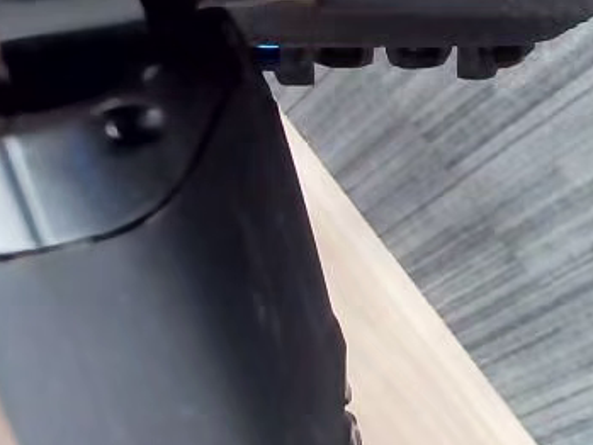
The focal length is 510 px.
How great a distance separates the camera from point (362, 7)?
0.213ft

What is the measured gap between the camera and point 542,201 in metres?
0.52

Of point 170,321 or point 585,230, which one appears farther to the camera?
point 585,230

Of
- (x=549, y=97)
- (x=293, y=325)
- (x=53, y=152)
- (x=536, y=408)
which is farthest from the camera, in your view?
(x=536, y=408)

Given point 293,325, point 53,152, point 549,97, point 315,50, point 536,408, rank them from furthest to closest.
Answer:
point 536,408 > point 549,97 > point 315,50 > point 293,325 > point 53,152

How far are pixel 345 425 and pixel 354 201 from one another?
1.822 ft

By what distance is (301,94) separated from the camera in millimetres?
620

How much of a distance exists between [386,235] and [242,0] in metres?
0.58

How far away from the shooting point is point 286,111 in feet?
2.10

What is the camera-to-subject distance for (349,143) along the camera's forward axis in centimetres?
61.0

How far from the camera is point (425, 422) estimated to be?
1.983 feet

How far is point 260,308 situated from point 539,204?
1.733ft

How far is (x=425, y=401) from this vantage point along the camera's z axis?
598 millimetres

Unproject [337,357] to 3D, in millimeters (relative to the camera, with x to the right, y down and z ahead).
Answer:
(7, 22, 86)

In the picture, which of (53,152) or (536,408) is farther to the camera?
(536,408)

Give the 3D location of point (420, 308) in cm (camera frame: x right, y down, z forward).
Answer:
(14.6, 10.2, 60.6)

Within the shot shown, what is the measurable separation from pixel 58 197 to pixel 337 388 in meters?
0.05

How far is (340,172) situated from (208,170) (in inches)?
22.83

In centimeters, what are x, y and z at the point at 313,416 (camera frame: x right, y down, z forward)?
(0.2, 2.6, 7.2)

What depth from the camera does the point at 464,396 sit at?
584 millimetres

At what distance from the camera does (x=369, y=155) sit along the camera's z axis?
1.974ft

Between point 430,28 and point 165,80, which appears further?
point 430,28

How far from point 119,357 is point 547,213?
1.785 feet
